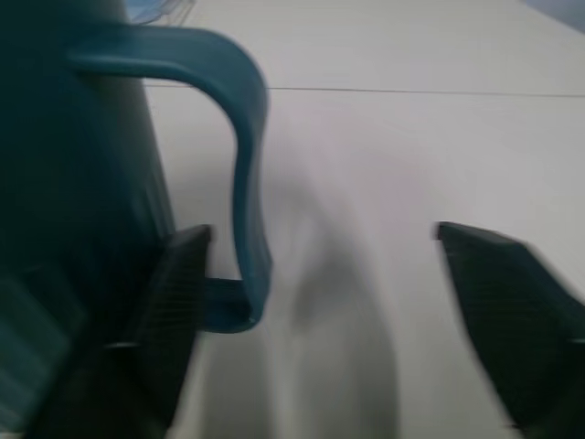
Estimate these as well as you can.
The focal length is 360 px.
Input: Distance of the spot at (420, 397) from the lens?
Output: 102 millimeters
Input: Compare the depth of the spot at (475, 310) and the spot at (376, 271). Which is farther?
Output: The spot at (376, 271)
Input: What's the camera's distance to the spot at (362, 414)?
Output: 100 millimeters
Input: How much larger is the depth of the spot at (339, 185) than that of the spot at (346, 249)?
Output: 27 millimeters
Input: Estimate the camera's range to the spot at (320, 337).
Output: 116 millimeters
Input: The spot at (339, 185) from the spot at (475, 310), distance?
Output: 100 millimeters
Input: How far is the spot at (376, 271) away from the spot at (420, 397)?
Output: 46 millimeters
